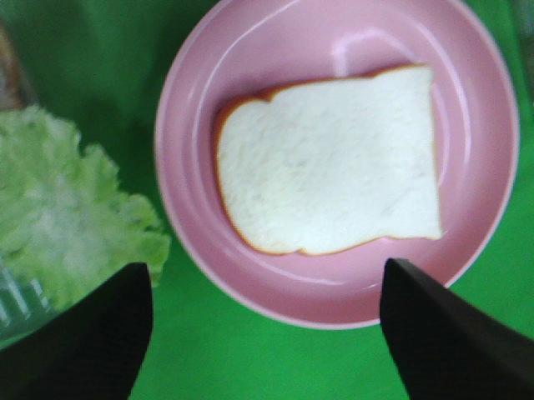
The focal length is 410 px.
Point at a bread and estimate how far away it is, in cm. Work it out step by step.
Location: (325, 162)
Edge pixels: (217, 179), (434, 150)
Span in the image = √((434 - 217)² + (179 - 150)²) = 219 px
Physical span ≈ 12.4 cm
Depth = focal length × physical span / span in the image = 410 × 12.4 / 219 = 23.2 cm
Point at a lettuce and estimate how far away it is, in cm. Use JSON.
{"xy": [71, 228], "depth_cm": 18.0}
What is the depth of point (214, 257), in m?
0.23
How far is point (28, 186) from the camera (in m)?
0.19
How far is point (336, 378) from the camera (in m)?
0.28
